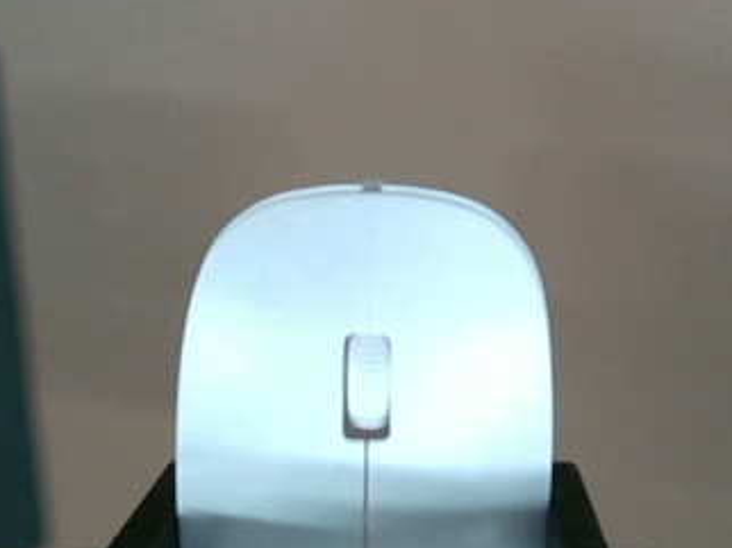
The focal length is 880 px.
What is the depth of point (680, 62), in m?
0.287
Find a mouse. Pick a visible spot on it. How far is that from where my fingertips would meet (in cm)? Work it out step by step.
Where the fingertips would meet: pixel (370, 534), depth ≈ 16.4 cm
Mouse: pixel (364, 383), depth ≈ 12.8 cm
Ahead = object depth - fingertip depth = 12.8 - 16.4 = -3.6 cm
Right of the fingertips ≈ 0.2 cm
Down from the fingertips ≈ -3.6 cm
Total distance = √(ahead² + right² + down²) = √((-3.6)² + 0.2² + (-3.6)²) = 5.1 cm
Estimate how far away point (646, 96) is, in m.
0.290
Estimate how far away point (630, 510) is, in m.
0.324
